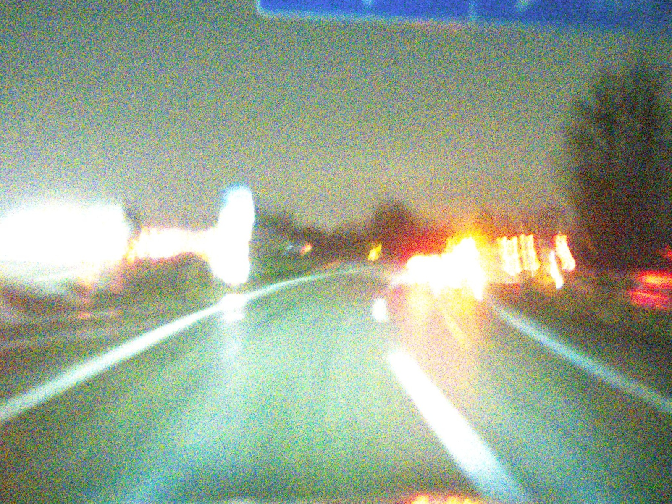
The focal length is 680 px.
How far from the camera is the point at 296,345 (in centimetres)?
1097

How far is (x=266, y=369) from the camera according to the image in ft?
28.9

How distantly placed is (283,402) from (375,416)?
1.13 meters

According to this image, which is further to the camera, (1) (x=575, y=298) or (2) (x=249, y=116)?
(2) (x=249, y=116)

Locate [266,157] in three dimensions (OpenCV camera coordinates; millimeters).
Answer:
(-2591, -3357, 25264)

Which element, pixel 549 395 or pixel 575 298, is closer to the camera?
pixel 549 395

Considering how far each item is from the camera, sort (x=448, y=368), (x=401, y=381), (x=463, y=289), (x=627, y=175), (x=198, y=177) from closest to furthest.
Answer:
(x=401, y=381) < (x=448, y=368) < (x=463, y=289) < (x=198, y=177) < (x=627, y=175)

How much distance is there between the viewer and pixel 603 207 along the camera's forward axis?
123 ft

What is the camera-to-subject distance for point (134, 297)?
18918 millimetres

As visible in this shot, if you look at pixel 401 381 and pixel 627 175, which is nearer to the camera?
pixel 401 381

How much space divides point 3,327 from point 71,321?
57.7 inches

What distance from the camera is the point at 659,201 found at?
31207mm

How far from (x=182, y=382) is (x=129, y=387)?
0.64 metres

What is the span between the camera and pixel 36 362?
885 centimetres

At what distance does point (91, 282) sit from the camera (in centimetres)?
5062

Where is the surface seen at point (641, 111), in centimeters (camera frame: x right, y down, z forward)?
(1318, -576, 2914)

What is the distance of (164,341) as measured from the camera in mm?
10961

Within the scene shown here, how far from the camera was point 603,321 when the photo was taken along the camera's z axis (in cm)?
1728

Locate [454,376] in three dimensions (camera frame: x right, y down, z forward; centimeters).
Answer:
(149, 149, 851)

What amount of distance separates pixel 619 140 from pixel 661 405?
25195 millimetres

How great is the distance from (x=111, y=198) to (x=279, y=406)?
47324 mm

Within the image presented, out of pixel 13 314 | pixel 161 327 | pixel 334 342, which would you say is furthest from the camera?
pixel 13 314

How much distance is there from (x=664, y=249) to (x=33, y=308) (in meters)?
27.4
